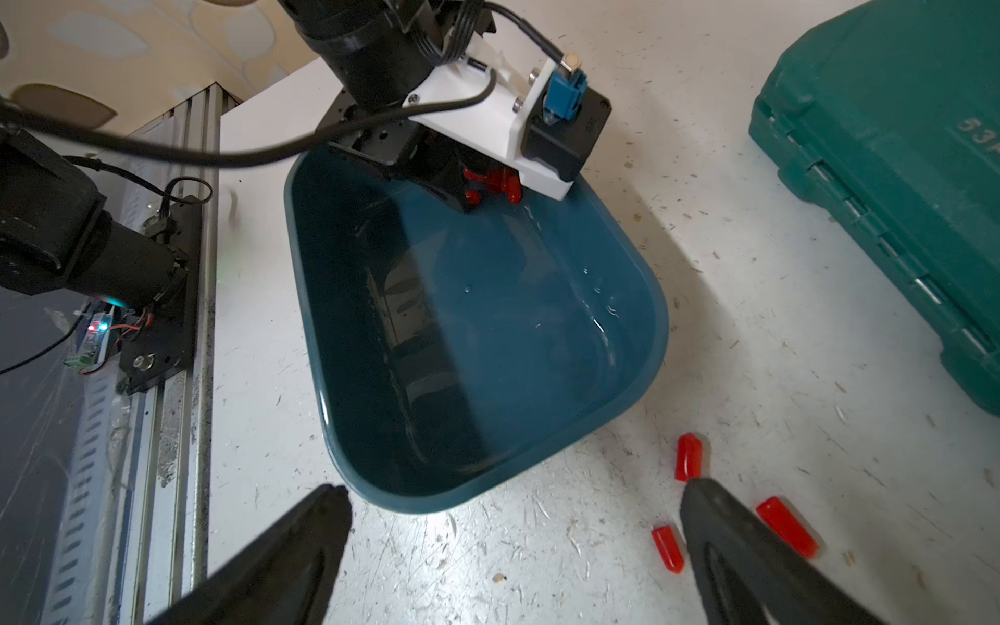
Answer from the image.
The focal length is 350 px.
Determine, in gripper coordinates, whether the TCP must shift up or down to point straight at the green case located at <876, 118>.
Up.
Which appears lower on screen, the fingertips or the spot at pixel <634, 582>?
The spot at pixel <634, 582>.
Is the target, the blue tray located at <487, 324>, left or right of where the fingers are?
Left.
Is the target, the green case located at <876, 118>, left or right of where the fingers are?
Right.
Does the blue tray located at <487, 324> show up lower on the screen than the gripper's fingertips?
No.
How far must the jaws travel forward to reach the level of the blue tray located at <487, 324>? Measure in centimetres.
15.1 centimetres.
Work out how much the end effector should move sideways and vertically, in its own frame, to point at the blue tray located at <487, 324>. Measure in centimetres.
1.5 centimetres left; 3.1 centimetres down.
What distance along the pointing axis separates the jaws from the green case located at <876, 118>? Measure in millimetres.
132 millimetres.
